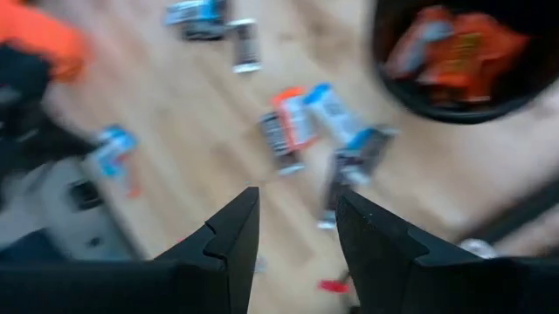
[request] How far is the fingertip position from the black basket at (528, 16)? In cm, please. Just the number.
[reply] 30.0
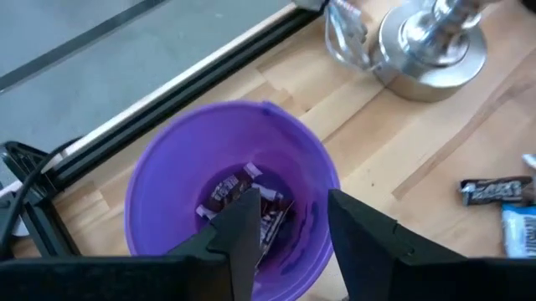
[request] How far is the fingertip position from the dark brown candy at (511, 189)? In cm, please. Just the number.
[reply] 30.2
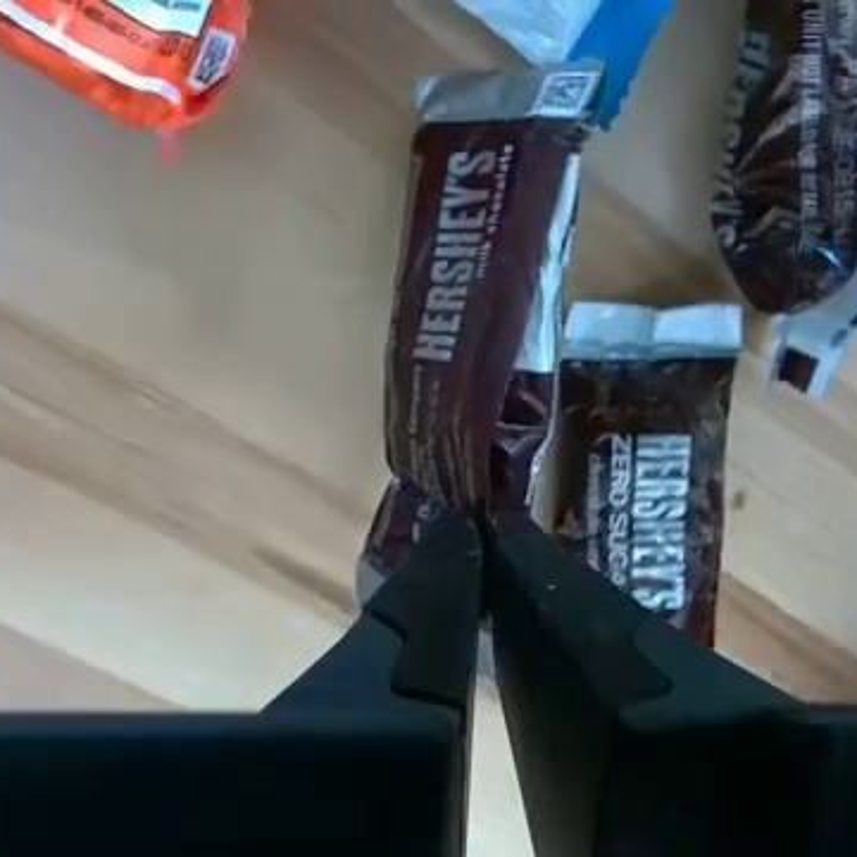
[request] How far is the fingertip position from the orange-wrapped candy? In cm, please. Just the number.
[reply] 8.2
